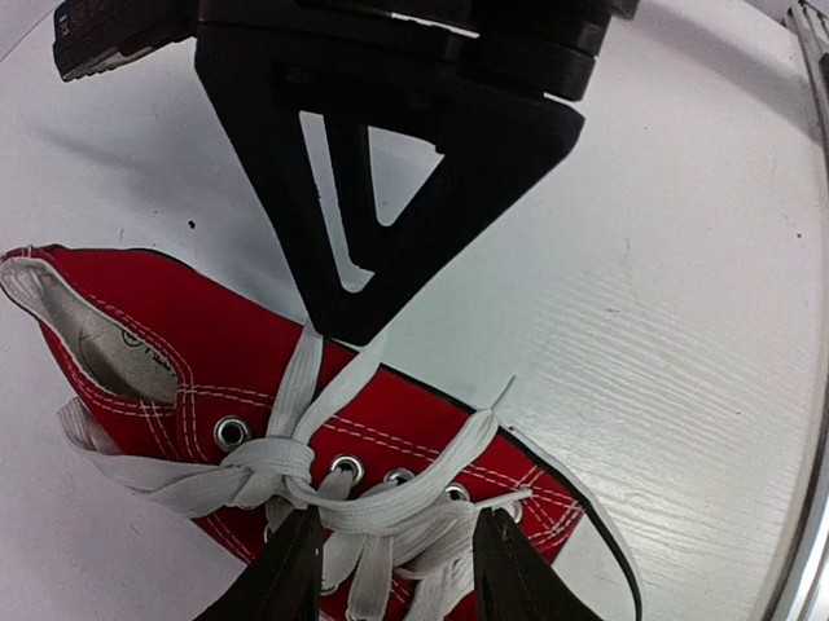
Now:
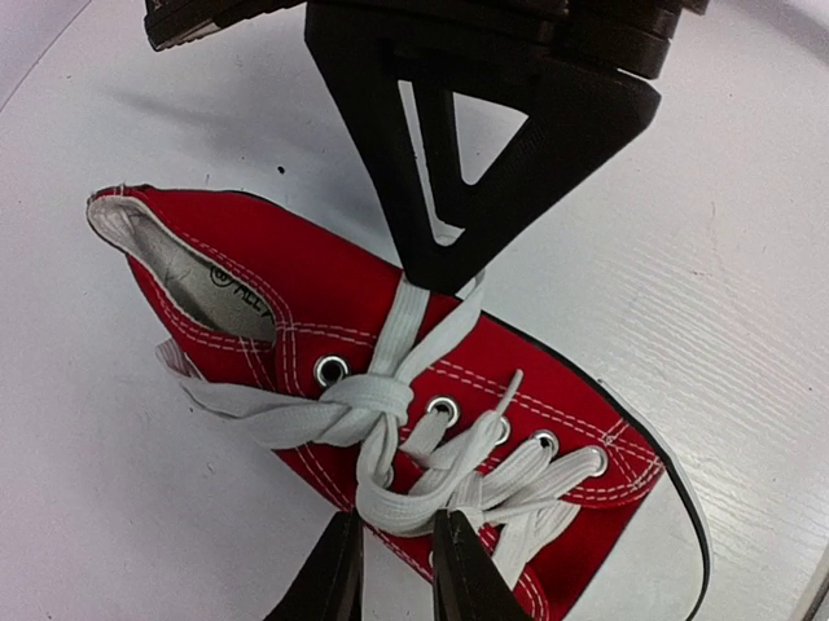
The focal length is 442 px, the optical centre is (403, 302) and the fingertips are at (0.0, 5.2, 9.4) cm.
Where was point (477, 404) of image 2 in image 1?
[382, 461]
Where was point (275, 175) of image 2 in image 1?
[186, 230]
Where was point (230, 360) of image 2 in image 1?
[133, 425]
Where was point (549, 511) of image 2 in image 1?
[465, 563]
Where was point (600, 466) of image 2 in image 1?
[515, 515]
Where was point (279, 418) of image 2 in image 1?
[185, 489]
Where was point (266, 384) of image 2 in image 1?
[168, 450]
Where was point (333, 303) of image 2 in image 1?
[232, 363]
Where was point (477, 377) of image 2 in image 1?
[380, 434]
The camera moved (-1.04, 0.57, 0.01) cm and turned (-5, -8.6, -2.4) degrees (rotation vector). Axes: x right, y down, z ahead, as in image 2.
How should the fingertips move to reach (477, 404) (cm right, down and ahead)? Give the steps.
Same point in image 1: (382, 461)
Lens distortion: too large to triangulate
Depth ~ 12.0 cm
Right of the camera = (x - centre x) * depth / focal length = (477 - 403) * 12.0 / 442 = 2.0 cm
Down from the camera = (y - centre y) * depth / focal length = (404 - 302) * 12.0 / 442 = 2.8 cm
From the fingertips = (right, down, depth) - fingertips = (2.0, 2.8, 12.0) - (0.0, 5.2, 9.4) = (2.0, -2.4, 2.6) cm
Between the fingers? no
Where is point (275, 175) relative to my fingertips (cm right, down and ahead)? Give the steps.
Same point in image 1: (186, 230)
Lens distortion: significant, but it mostly cancels in the depth
Corrected for the turn = (186, 230) rotated by (5, 8.6, 2.4) degrees = (264, 188)
Shift in y = 188 - 175 = 13 px
Pixels from centre = 188 - 302 = -114 px
Depth = (focal length * move down - pixels from centre * move ahead) / shift = (442 * 0.57 - (-114) * 0.01) / 13 = (251.94 - (-1.14)) / 13 = 253.08 / 13 = 19.5 cm
Right of the camera ~ -6.0 cm
Down from the camera ~ -6.0 cm
From the fingertips = (right, down, depth) - fingertips = (-6.0, -6.0, 19.5) - (0.0, 5.2, 9.4) = (-6.0, -11.2, 10.1) cm
Between the fingers? no
